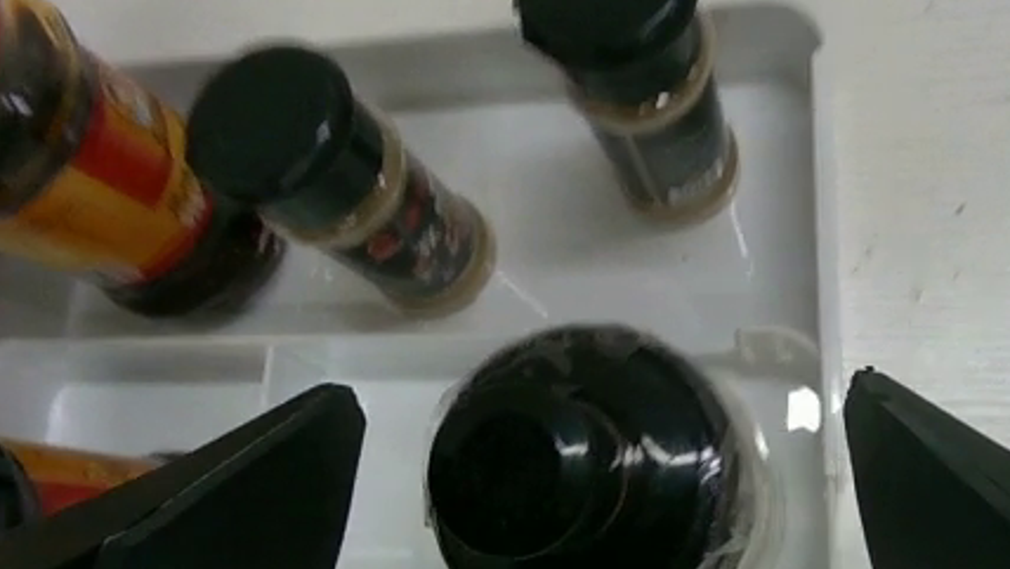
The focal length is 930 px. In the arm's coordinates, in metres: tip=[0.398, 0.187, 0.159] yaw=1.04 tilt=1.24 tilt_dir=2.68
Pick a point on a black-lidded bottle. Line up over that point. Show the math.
Black-lidded bottle: pixel (588, 480)
Going straight down, the gripper lands at: (600, 400)
Gap right in the image ≈ 0.001 m
Gap up in the image ≈ -0.016 m
Image right, in the arm's axes = (cos(yaw), sin(yaw)) = (cos(1.04), sin(1.04)) = (0.506, 0.862)
Image up, in the arm's axes = (-sin(yaw), cos(yaw)) = (-0.862, 0.506)
Move = gap right * image right + gap up * image up = 0.001 * (0.506, 0.862) + (-0.016) * (-0.862, 0.506) = (0.014, -0.007) m
New position = tip + move = (0.398, 0.187) + (0.014, -0.007) = (0.412, 0.180) m
Length of the move = sqrt(0.014^2 + (-0.007)^2) = 0.016 m
Lined up before moving (within 0.02 m)? 0.016 < 0.02, so yes
